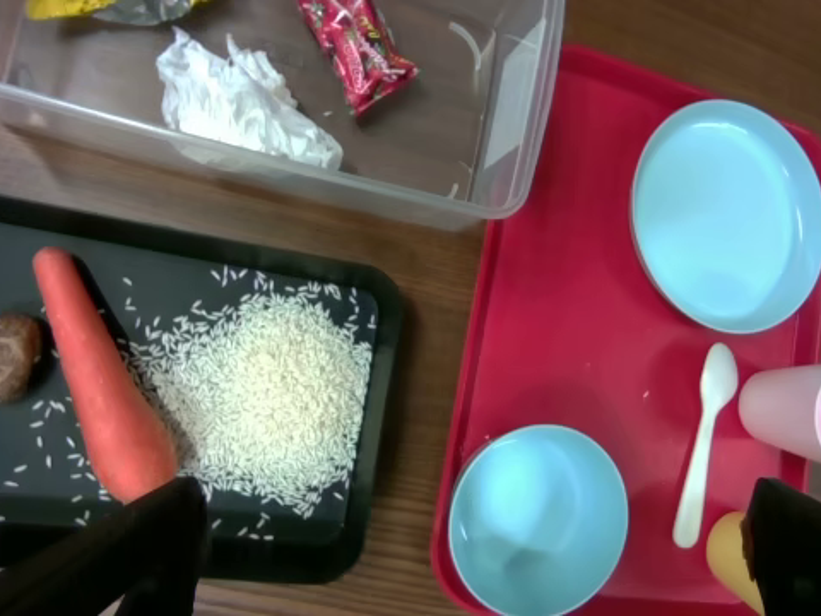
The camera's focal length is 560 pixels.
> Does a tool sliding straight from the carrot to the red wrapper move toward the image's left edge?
no
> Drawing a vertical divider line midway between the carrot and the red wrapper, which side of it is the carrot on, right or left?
left
